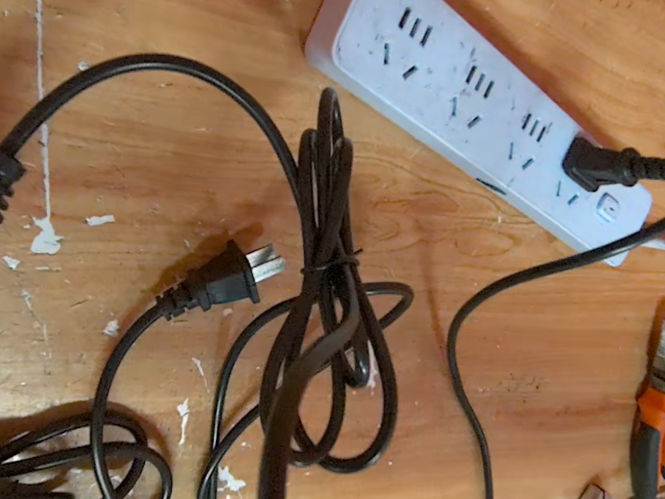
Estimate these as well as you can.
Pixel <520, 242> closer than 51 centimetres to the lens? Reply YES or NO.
YES.
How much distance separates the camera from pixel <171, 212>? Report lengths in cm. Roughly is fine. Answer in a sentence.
The depth of pixel <171, 212> is 22 centimetres.
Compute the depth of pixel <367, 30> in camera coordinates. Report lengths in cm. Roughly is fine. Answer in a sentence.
The distance between the lens and pixel <367, 30> is 22 centimetres.
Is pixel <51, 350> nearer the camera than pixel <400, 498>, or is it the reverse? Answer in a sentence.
Of pixel <51, 350> and pixel <400, 498>, the lower depth value goes to pixel <51, 350>.
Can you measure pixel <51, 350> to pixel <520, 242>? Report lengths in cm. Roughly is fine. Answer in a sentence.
The estimated distance from pixel <520, 242> to pixel <51, 350> is 26 centimetres.
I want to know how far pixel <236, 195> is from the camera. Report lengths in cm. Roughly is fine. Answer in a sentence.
Seen from the camera, pixel <236, 195> lies at a depth of 23 centimetres.
